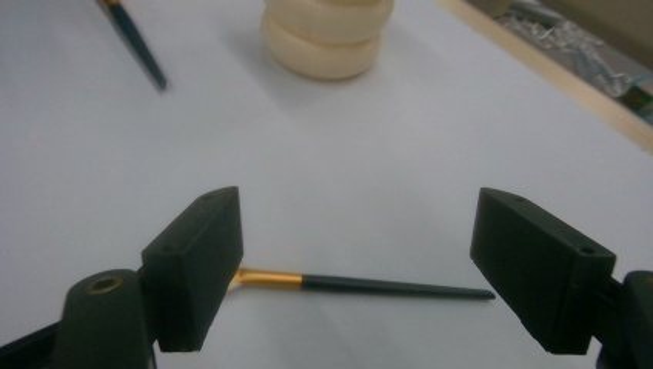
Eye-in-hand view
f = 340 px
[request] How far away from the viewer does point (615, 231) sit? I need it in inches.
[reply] 9.2
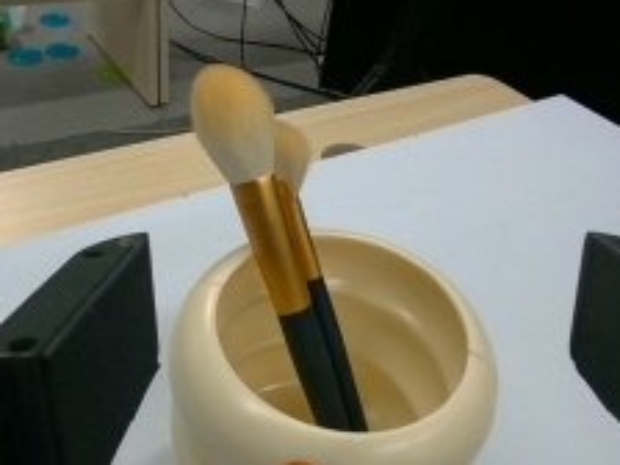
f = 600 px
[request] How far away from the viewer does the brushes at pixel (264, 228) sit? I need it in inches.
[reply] 7.2
